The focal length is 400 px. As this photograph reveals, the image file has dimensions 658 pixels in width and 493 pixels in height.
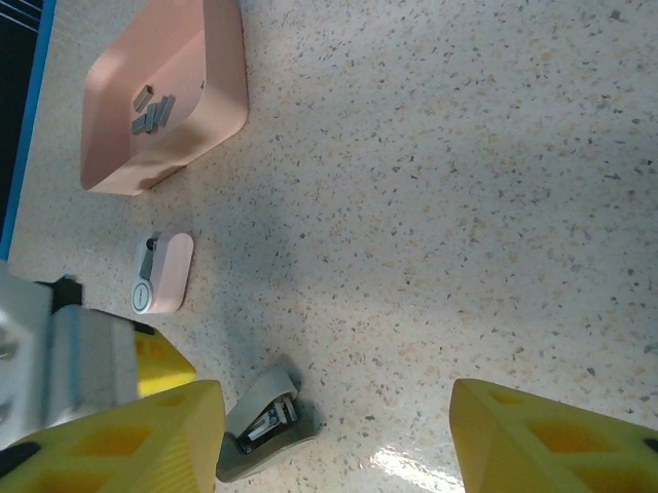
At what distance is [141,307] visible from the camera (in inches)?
11.69

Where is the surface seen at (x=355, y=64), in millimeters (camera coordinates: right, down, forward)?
(15, -113, 242)

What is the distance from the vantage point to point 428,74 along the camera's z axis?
21.1 cm

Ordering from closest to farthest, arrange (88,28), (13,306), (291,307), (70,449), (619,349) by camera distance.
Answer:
(70,449), (13,306), (619,349), (291,307), (88,28)

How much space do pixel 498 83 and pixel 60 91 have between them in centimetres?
59.0

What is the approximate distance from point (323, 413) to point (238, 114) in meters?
0.207

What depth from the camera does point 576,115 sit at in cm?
16.7

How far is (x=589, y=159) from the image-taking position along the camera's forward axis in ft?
0.532

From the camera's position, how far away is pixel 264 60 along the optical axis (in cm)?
29.3

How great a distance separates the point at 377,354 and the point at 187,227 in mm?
195

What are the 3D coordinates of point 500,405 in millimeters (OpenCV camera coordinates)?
(32, 29, 75)

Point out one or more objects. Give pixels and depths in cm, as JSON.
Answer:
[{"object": "stapler", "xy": [262, 416], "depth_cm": 22.3}, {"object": "pink tray", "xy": [224, 72], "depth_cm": 27.5}]

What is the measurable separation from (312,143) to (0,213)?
25.66 inches

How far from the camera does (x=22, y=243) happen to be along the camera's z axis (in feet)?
1.822

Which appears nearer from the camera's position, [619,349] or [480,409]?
[480,409]

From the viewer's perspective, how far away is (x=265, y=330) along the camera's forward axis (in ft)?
0.841

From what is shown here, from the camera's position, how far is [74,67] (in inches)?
20.68

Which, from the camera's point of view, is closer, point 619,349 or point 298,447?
point 619,349
